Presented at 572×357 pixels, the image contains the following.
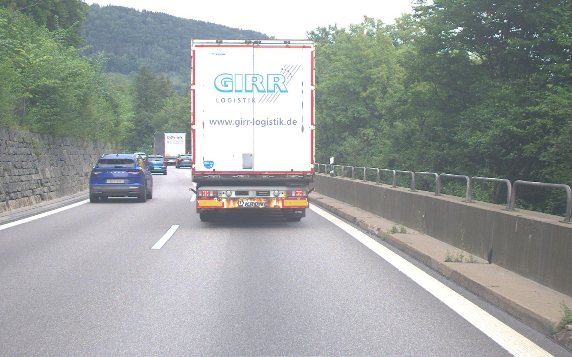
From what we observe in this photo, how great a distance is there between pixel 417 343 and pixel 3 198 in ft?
61.5

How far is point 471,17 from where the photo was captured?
3267 centimetres

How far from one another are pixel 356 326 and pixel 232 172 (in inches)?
443

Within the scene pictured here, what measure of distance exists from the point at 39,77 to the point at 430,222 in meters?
19.5

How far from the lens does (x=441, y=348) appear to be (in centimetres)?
829

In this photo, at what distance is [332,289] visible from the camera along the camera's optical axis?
1198 centimetres

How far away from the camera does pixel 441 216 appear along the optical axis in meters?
17.9

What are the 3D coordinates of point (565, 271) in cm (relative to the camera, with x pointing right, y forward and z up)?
(296, 1076, -101)

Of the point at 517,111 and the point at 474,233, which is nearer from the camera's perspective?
the point at 474,233

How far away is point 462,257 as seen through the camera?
14092 mm

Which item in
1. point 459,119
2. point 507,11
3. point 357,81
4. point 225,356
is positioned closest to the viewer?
point 225,356

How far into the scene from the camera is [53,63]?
111 feet

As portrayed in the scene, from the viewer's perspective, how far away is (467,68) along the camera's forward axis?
1463 inches

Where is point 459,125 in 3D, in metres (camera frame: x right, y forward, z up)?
(6.80, 39.62, 1.89)

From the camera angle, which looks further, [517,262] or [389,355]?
[517,262]

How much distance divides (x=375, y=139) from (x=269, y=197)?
44.9 meters

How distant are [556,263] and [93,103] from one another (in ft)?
119

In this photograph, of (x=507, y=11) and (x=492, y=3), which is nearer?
(x=492, y=3)

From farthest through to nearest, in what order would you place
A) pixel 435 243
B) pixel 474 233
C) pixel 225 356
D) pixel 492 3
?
pixel 492 3, pixel 435 243, pixel 474 233, pixel 225 356

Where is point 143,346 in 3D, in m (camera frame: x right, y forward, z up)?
(-1.13, 8.24, -1.38)

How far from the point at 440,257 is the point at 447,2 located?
71.0 ft

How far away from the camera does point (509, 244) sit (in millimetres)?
13078

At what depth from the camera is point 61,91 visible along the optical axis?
3595 cm
